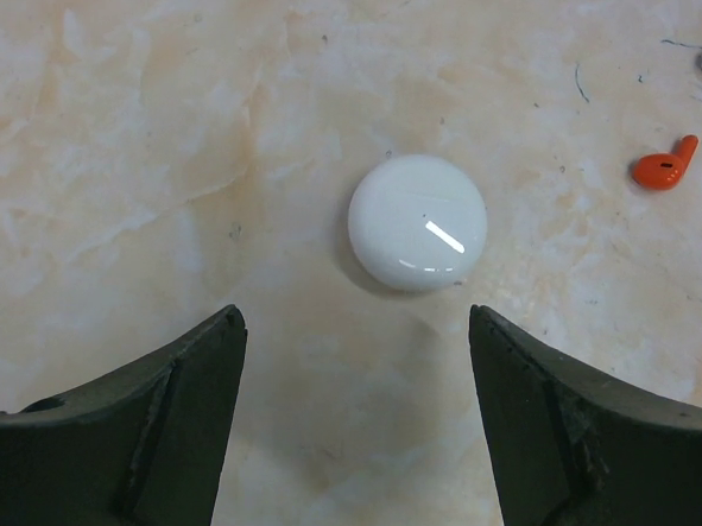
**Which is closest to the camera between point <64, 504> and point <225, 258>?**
Point <64, 504>, I think.

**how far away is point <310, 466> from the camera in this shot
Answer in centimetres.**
It's roughly 16.2 centimeters from the lens.

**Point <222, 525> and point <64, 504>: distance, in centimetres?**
About 11.0 centimeters.

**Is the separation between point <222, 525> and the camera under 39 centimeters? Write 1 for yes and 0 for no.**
1

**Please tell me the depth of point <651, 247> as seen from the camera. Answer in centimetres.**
Roughly 18.3 centimeters from the viewpoint.

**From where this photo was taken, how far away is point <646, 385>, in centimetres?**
Depth: 17.5 centimeters.

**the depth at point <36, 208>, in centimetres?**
About 16.9 centimeters from the camera.

